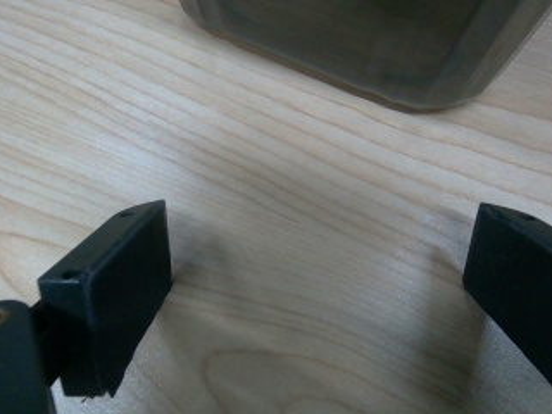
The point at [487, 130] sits 0.12 metres from the camera.
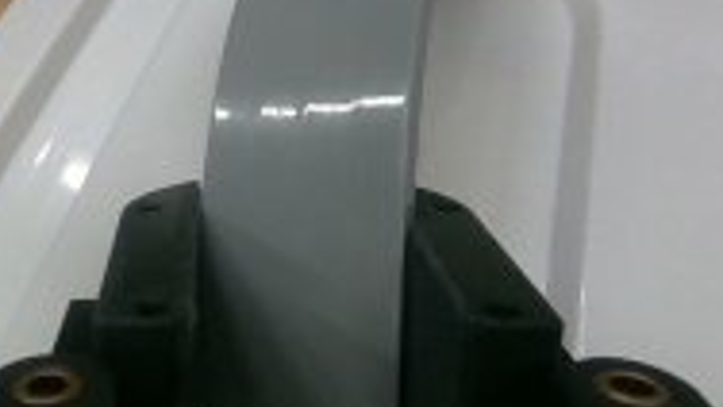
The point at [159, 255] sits 0.08 metres from the camera.
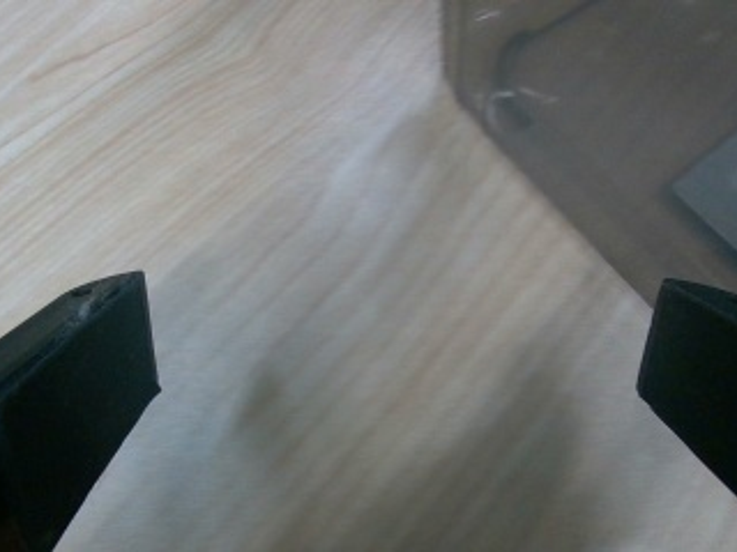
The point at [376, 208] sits 0.13 metres from the camera.
